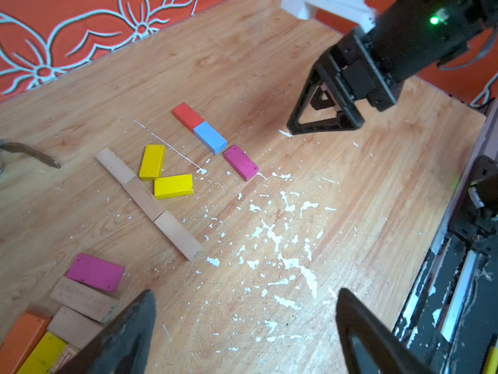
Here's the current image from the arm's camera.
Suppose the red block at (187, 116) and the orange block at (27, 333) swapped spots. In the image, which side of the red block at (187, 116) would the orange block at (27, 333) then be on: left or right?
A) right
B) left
A)
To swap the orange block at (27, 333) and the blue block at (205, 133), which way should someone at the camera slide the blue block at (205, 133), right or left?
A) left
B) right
A)
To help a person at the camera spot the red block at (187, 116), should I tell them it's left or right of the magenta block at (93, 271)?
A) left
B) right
B)
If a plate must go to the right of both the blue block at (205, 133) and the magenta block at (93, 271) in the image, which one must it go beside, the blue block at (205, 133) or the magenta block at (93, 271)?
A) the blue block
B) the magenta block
A)
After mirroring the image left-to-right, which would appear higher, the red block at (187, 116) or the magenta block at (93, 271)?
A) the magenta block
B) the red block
B)
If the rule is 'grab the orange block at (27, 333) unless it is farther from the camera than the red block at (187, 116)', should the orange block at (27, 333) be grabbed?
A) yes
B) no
A)
